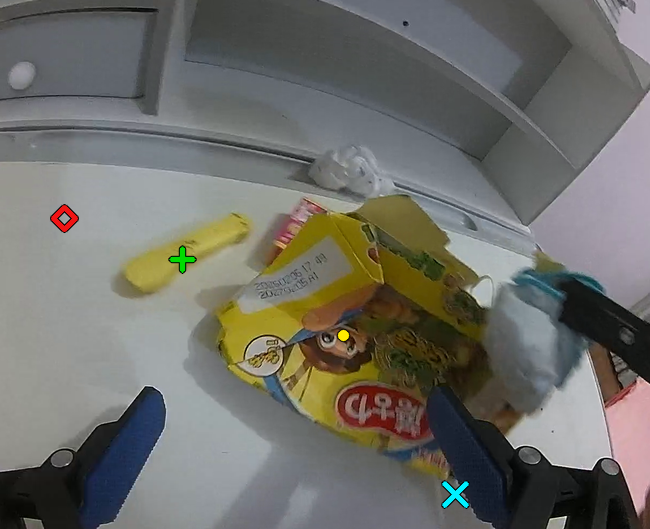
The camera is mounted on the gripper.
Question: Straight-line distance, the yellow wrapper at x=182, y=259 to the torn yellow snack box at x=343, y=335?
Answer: 0.084 m

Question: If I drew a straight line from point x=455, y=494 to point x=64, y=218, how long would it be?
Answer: 0.270 m

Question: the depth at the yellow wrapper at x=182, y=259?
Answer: 0.150 m

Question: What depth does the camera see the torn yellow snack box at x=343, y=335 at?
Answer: 0.142 m

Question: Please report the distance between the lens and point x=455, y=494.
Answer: 0.144 m

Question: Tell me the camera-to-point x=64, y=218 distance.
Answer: 0.140 m

